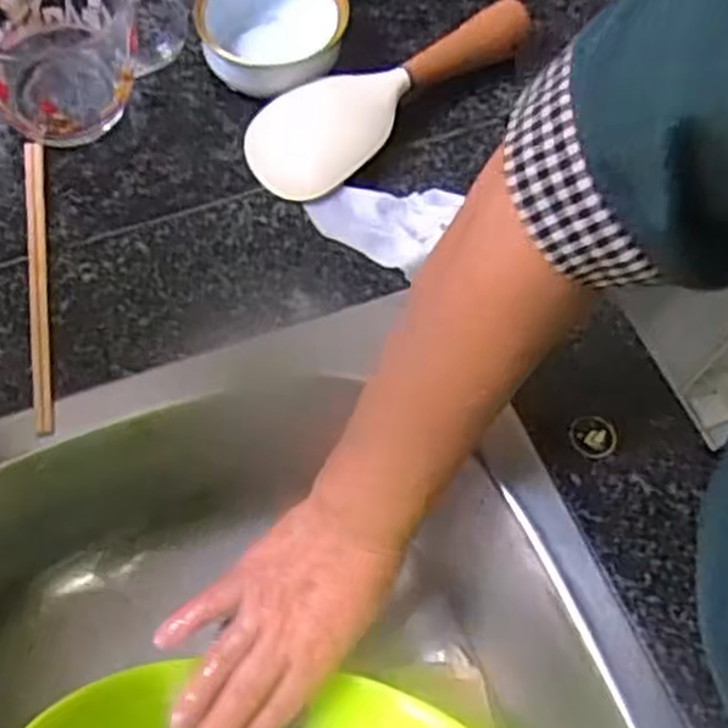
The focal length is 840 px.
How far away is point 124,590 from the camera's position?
56.6cm

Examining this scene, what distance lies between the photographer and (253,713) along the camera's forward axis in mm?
446

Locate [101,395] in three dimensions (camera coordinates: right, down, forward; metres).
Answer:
(-0.149, 0.019, 0.465)

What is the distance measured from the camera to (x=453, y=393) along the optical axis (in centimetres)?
37.8

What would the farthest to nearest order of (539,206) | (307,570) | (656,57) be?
(307,570) > (539,206) > (656,57)

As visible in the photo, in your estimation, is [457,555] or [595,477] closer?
[595,477]

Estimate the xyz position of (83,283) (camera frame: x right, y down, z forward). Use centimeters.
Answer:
(-17.1, -4.7, 50.3)

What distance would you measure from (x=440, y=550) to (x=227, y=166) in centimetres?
29.2

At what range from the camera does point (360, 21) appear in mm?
620

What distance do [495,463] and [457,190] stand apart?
0.188m

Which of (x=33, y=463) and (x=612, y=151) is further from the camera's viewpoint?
(x=33, y=463)

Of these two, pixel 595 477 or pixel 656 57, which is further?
pixel 595 477

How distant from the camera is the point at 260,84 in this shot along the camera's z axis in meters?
0.568

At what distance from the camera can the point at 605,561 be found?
444 millimetres

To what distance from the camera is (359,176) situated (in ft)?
1.807

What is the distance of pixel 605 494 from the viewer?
0.461m

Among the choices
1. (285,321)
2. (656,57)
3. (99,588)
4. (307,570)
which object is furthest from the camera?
(99,588)

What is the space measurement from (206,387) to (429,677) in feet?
0.811

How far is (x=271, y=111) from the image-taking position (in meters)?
0.564

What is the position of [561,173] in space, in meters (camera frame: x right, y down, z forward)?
(0.067, -0.064, 0.310)

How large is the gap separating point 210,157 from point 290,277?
106 mm

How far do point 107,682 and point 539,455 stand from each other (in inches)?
10.67

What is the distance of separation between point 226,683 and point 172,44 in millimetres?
405
